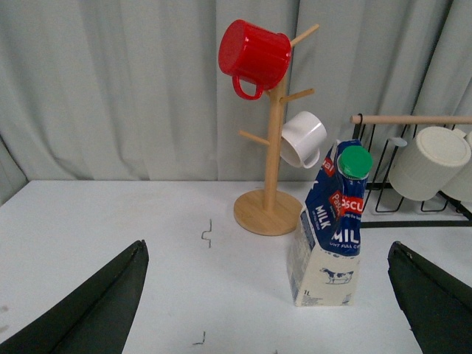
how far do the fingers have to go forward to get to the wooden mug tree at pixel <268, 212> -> 33.7 cm
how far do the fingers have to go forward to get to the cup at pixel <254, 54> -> 28.6 cm
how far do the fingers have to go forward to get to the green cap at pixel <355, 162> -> 16.2 cm
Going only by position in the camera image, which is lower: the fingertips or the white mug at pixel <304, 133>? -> the fingertips
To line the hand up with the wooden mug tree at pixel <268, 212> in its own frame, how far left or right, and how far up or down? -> 4.7 cm to the right, 23.0 cm down
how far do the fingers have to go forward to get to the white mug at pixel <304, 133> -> 34.8 cm
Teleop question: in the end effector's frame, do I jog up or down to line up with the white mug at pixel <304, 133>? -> down
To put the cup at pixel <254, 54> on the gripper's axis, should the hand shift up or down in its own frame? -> up
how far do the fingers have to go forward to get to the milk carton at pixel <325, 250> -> 14.4 cm
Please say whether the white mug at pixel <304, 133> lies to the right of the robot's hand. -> yes
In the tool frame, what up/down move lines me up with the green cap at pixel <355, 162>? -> 4.9 cm down
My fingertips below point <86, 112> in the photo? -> yes
